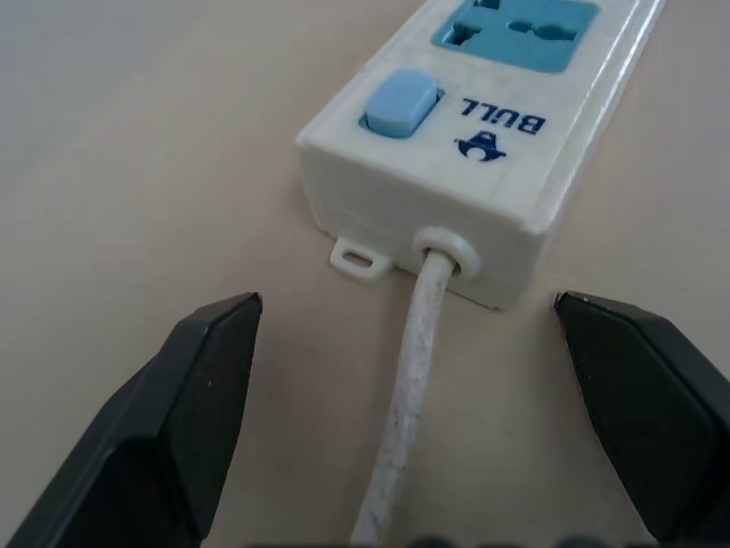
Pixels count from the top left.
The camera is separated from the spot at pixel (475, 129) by 9.7cm.
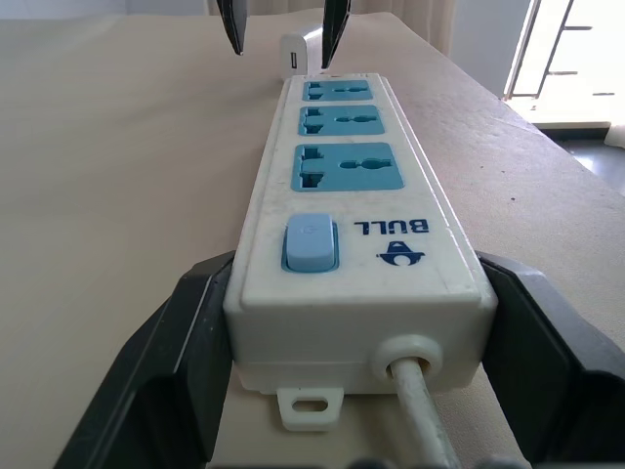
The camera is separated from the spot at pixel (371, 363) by 8.5cm.
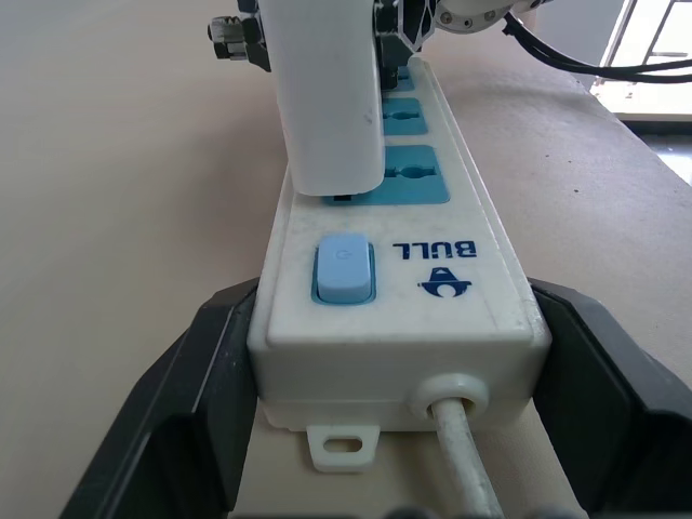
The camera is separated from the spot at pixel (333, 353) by 7.9cm.
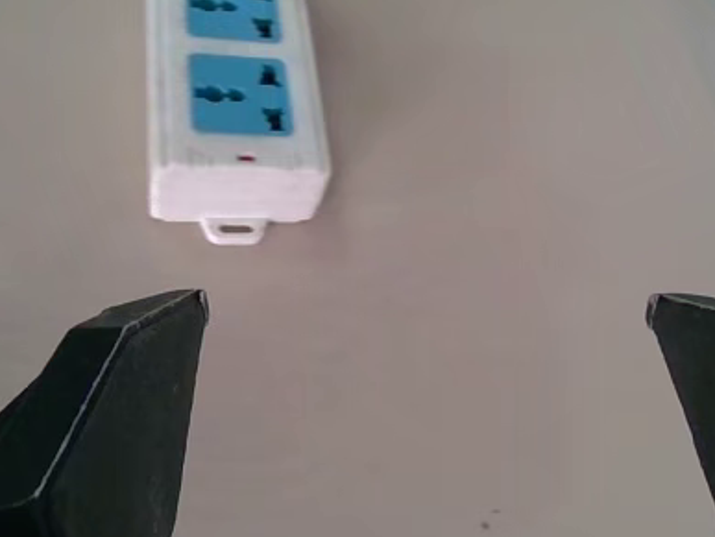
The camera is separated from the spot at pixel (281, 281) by 26.0cm.
